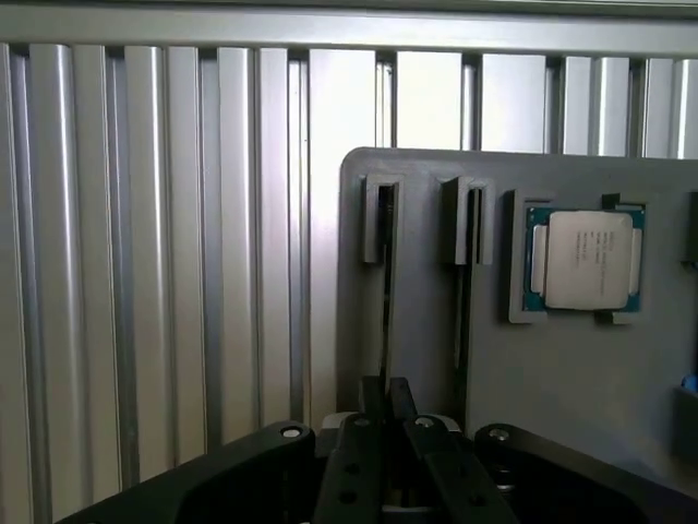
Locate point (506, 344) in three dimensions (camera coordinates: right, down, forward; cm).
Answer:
(7.2, 3.5, 19.5)

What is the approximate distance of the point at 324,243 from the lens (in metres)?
0.19

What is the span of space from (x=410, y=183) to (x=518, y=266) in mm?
58

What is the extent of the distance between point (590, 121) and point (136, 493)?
0.737 feet

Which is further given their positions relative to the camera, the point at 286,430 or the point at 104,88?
the point at 104,88

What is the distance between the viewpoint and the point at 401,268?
0.19 m

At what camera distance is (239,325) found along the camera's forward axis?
7.71 inches

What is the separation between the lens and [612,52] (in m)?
0.20

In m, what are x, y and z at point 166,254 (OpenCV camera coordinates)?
(-0.082, -0.005, 0.193)

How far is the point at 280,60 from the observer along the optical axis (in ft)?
0.62

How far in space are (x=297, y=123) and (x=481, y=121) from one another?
8.5 centimetres

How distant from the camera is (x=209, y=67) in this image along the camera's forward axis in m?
0.19

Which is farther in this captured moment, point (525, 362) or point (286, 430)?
point (525, 362)

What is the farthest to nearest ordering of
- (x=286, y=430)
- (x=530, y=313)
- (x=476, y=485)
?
(x=530, y=313)
(x=286, y=430)
(x=476, y=485)

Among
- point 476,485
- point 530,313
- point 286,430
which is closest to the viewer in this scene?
point 476,485

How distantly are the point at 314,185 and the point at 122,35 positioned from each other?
0.11 m

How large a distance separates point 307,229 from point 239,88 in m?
0.07

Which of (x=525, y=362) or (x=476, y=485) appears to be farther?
(x=525, y=362)

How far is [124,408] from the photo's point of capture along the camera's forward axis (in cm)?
19.5

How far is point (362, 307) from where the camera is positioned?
7.58 inches

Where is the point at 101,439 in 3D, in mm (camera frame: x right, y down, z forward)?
(-113, 79, 194)

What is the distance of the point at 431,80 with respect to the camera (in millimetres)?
195

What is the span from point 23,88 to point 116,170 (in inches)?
2.09
